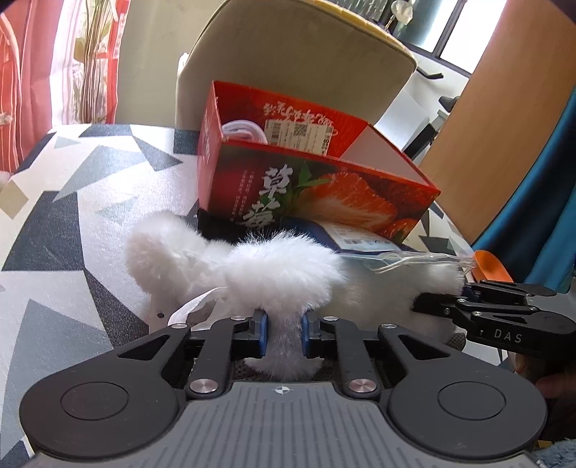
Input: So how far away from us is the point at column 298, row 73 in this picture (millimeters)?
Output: 420 millimeters
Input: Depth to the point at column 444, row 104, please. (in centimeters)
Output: 92.5 centimeters
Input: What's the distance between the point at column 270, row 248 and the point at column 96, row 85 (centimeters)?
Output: 72.8 centimeters
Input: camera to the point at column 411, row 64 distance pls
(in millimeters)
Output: 418 millimeters
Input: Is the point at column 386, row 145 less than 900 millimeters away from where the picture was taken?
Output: Yes
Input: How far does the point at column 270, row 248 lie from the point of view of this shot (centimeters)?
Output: 14.8 centimeters
